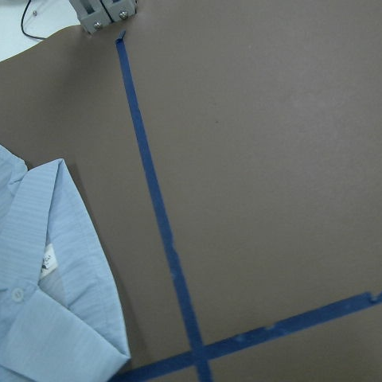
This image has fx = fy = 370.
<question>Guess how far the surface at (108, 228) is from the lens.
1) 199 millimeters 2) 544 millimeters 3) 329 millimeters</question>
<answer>3</answer>
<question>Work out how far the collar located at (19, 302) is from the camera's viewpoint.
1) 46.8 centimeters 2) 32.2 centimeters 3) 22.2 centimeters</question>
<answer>2</answer>
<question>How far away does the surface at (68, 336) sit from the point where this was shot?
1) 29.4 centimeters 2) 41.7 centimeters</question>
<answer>1</answer>
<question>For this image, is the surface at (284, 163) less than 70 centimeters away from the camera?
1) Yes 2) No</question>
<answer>1</answer>
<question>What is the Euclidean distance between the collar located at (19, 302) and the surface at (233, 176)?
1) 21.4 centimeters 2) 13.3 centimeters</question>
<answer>1</answer>
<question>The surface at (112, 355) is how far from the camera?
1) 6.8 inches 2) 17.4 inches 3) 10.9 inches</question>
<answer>3</answer>
